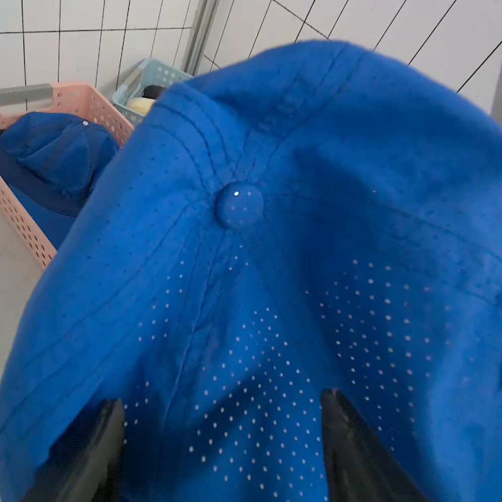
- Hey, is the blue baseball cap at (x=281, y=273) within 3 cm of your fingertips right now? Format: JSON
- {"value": false}
